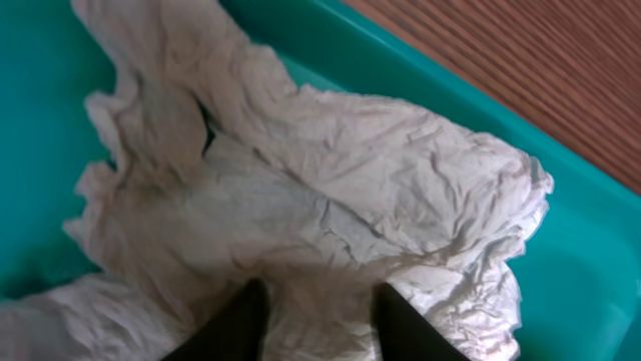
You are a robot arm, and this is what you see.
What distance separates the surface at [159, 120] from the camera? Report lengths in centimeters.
7.9
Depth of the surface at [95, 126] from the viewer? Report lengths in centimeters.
7.9
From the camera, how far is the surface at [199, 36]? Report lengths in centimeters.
7.5
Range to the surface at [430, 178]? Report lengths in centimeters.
8.3
